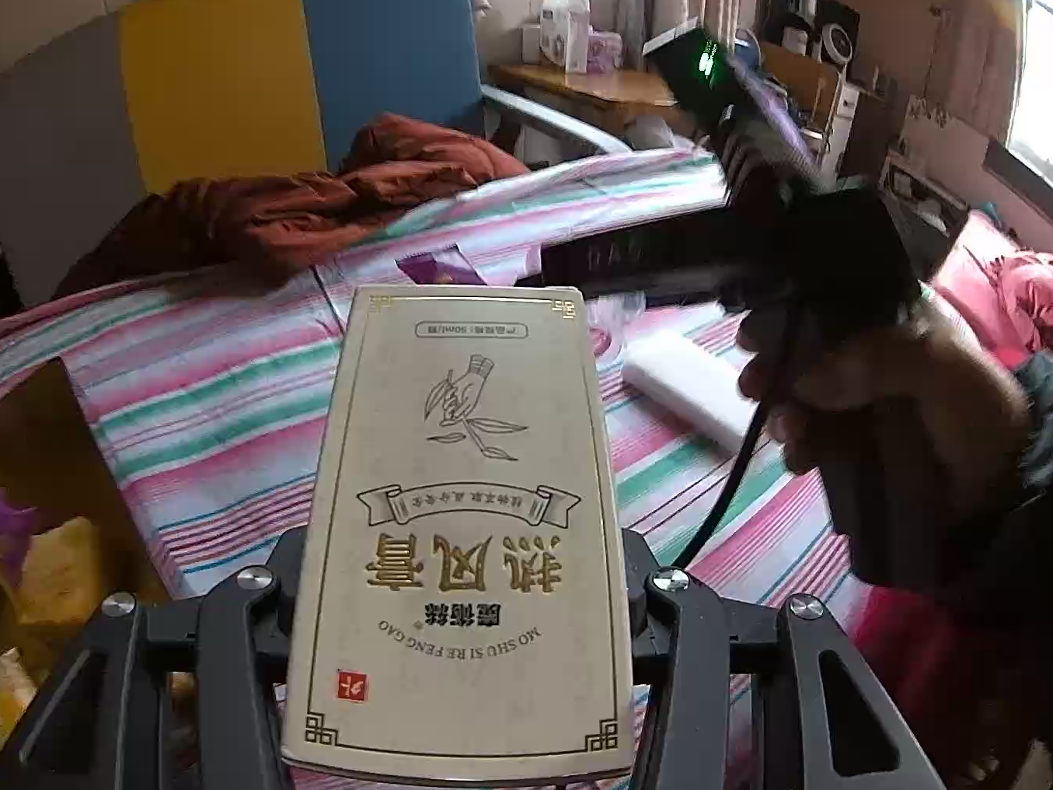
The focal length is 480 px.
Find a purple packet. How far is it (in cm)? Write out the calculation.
Location: (447, 263)
Opposite edges: (396, 264), (472, 265)
Span in the image = √((472 - 396)² + (265 - 264)²) = 76 px
Physical span ≈ 6.0 cm
Depth = focal length × physical span / span in the image = 480 × 6.0 / 76 = 37.9 cm
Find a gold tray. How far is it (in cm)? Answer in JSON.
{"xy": [63, 474], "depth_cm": 23.7}
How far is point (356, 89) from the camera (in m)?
0.847
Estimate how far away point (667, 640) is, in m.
0.065
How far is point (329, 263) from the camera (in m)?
0.410
